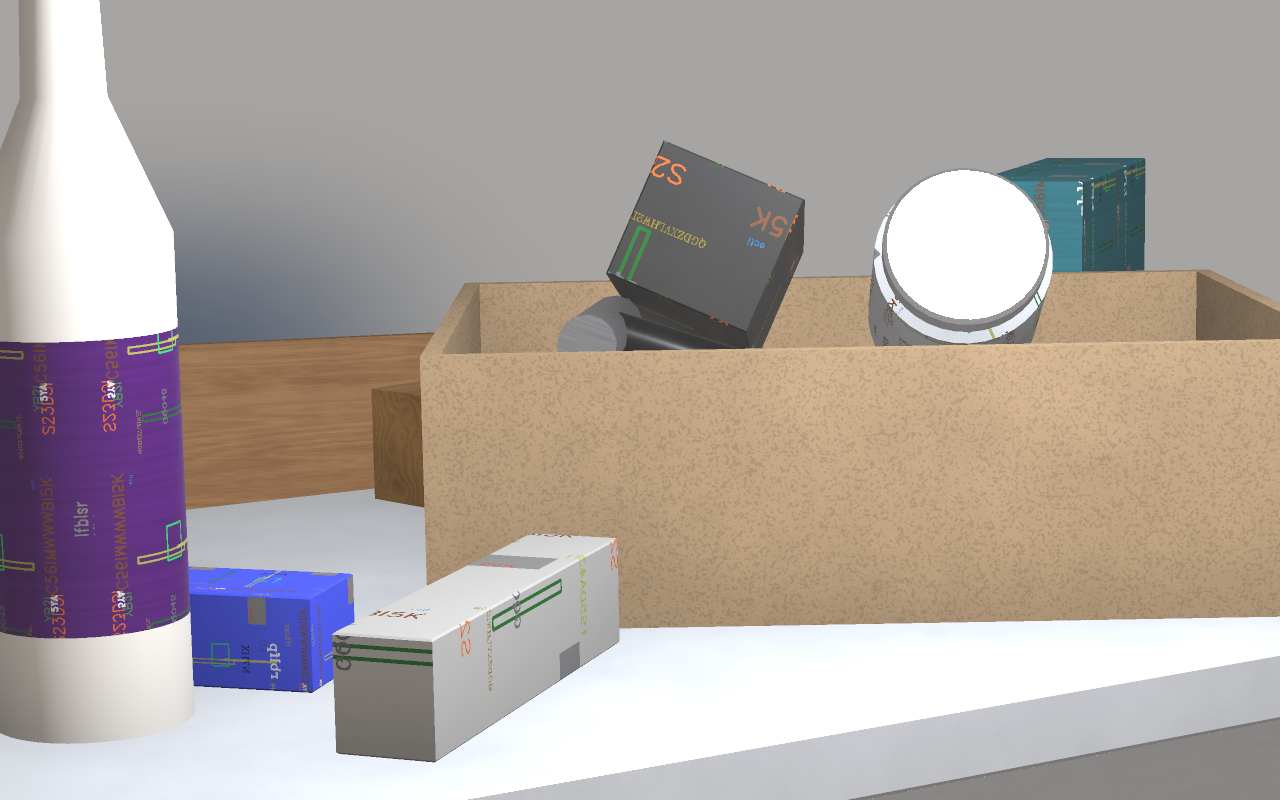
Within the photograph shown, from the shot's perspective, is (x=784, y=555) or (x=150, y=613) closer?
(x=150, y=613)

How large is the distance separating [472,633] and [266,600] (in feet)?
0.37

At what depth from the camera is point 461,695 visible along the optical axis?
0.97 meters

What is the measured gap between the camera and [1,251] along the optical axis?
3.167 ft

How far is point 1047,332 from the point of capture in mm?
1428

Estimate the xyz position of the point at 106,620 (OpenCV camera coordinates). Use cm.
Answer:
(-19.7, 8.1, 98.3)

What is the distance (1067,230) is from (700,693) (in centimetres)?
52.2

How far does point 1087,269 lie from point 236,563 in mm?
508

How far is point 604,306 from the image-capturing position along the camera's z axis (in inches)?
48.34

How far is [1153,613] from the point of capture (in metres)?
1.15

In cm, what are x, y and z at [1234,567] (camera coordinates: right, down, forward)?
(25.7, 7.2, 114.9)

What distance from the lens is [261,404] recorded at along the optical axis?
9.351 ft

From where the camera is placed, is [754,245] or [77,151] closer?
[77,151]

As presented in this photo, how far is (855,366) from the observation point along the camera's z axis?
113.6cm

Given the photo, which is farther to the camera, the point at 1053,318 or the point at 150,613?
the point at 1053,318

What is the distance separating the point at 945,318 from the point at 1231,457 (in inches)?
6.22

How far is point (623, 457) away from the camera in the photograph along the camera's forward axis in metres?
1.14
